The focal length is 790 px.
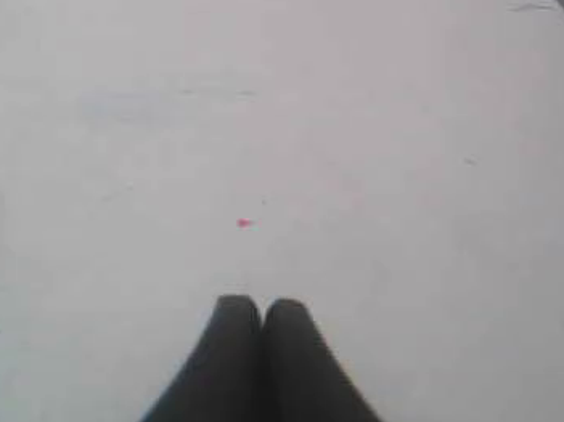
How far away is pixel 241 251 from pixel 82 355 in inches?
3.31

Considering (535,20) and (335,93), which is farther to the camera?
(535,20)

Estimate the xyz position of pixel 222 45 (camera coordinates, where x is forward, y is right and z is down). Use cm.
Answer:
(50.9, -3.9, -10.8)

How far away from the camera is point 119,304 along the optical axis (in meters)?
0.334

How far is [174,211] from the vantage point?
0.380 m

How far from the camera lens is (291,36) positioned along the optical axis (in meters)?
0.518

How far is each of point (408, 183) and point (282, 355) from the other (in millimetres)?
304

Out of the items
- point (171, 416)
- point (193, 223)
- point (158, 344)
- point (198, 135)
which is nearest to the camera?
point (171, 416)

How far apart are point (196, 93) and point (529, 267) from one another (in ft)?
0.703

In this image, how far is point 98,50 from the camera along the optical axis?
1.654 feet

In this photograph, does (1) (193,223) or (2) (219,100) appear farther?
(2) (219,100)

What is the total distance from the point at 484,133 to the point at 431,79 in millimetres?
61

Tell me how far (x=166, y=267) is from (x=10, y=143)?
0.135m

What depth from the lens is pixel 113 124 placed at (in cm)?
44.0

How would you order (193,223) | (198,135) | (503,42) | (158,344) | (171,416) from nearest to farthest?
1. (171,416)
2. (158,344)
3. (193,223)
4. (198,135)
5. (503,42)

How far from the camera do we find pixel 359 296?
338mm

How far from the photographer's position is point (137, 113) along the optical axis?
0.449 meters

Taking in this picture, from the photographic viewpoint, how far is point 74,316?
0.329 metres

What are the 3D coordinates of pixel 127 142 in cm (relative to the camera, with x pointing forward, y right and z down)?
(42.6, -8.4, -3.7)

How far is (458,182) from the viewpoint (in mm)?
400

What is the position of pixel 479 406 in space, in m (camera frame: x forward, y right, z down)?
(0.297, 0.071, 0.070)

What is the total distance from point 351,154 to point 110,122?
136 millimetres

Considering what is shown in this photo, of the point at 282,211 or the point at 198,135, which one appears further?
the point at 198,135
